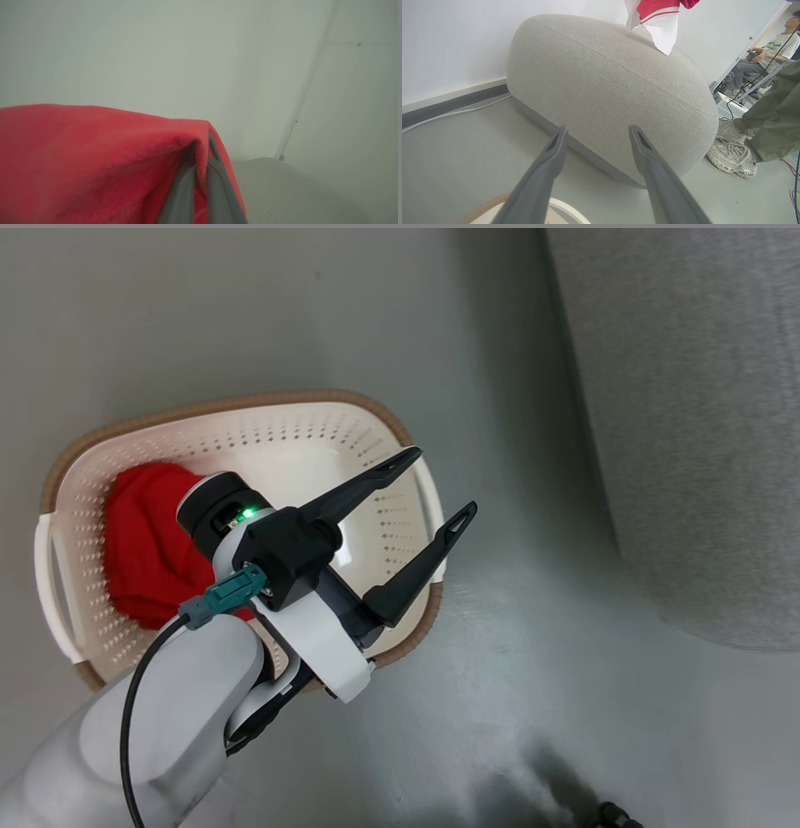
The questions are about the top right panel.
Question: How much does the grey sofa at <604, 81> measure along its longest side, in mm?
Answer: 522 mm.

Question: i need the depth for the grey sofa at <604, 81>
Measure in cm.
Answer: 31.5 cm.

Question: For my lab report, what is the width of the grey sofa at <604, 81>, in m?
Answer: 0.369 m.

